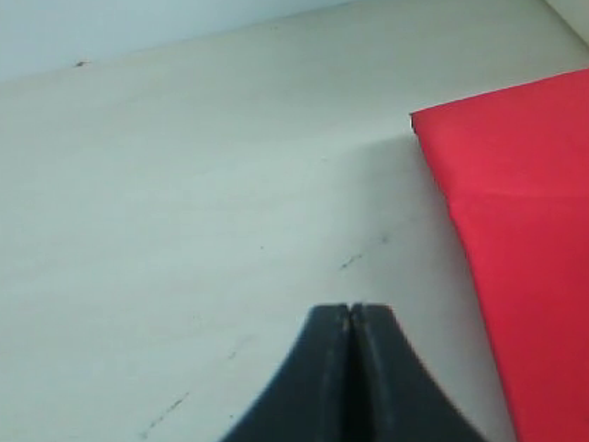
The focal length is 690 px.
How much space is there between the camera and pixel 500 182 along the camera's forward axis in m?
0.360

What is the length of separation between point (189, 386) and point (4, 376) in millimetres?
108

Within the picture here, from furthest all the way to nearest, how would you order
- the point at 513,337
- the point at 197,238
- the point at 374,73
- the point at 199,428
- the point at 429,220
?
1. the point at 374,73
2. the point at 197,238
3. the point at 429,220
4. the point at 199,428
5. the point at 513,337

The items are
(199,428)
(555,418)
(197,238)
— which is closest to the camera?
(555,418)

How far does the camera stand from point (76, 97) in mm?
635

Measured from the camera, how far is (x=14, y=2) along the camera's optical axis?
650mm

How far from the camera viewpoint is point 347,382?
3.78 inches

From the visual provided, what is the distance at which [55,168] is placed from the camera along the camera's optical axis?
1.787ft

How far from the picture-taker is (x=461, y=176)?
364 mm

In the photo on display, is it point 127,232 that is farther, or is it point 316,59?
point 316,59

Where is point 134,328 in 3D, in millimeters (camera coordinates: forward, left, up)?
(387, 85, -57)

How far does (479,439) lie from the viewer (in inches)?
3.08

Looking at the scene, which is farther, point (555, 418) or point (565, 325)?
point (565, 325)

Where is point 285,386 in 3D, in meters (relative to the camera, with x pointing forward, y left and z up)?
(0.090, 0.001, -0.021)

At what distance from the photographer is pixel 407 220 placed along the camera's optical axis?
394 mm

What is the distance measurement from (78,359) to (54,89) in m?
0.358

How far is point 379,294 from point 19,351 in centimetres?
20.0

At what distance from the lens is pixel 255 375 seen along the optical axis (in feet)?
1.118

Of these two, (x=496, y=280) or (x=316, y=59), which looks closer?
(x=496, y=280)

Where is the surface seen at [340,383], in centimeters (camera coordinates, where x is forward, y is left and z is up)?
(9.2, -0.6, -2.1)

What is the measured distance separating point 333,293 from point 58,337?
0.504 ft

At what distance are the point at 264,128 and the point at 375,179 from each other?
0.118 m

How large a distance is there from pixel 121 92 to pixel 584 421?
1.588ft
